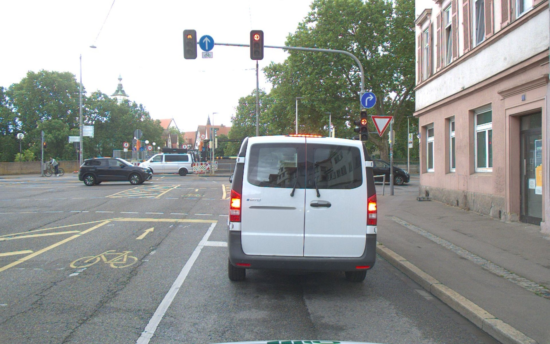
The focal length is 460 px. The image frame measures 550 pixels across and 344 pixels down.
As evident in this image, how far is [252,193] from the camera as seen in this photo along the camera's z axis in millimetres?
5450

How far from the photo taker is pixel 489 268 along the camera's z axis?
6896 mm

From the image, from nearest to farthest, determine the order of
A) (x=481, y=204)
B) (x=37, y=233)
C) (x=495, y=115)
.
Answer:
(x=37, y=233) < (x=495, y=115) < (x=481, y=204)

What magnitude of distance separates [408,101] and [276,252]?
46.0 metres

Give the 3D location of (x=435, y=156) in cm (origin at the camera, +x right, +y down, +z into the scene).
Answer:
(586, -47, 1736)

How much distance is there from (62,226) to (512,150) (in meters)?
10.9

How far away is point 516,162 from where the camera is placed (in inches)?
448

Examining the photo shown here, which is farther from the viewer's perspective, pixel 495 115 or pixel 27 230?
pixel 495 115

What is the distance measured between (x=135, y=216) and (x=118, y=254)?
188 inches

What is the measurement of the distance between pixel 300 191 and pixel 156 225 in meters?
6.54

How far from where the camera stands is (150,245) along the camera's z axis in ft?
28.0

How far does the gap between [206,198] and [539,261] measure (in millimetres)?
12861

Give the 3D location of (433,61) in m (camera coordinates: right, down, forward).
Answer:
(5.81, -3.86, 17.40)

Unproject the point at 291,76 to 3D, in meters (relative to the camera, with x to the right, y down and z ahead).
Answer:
(1.08, -8.22, 43.11)

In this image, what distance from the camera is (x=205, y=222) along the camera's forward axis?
11.8 metres

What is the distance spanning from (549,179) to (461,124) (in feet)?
17.4

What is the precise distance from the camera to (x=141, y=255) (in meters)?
7.72

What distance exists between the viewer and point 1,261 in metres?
7.04

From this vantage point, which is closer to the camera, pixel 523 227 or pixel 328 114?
pixel 523 227

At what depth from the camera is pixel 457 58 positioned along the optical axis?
14.9 metres

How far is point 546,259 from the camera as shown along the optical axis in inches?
296

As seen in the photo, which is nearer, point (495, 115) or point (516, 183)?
point (516, 183)

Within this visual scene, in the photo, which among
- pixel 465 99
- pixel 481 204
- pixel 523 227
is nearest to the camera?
pixel 523 227
